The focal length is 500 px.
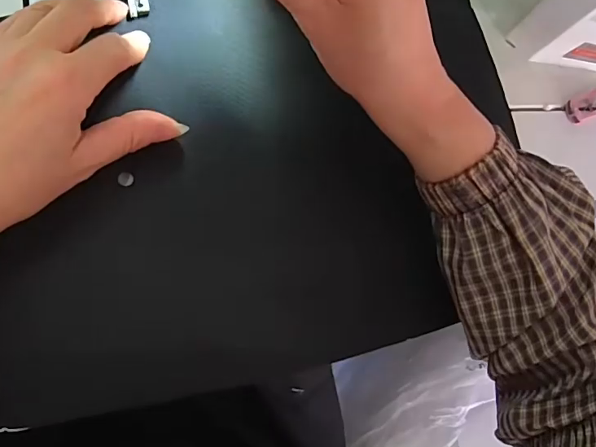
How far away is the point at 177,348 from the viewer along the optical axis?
0.823 ft

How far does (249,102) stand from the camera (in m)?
0.282

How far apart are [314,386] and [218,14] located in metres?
0.327

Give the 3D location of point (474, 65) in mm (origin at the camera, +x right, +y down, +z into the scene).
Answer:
(132, -112, 333)

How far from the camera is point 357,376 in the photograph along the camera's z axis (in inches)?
24.45

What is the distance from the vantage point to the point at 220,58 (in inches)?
10.89

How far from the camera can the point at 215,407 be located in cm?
40.4

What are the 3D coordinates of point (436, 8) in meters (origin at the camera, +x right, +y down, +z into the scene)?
(0.109, -0.156, 0.336)

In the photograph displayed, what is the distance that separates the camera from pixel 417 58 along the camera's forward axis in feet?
0.687

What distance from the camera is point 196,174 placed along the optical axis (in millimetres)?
261

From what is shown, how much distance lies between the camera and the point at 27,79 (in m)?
0.178

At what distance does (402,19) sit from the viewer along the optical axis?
0.199 m

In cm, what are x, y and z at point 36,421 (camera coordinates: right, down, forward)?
(-12.8, 10.0, 21.2)
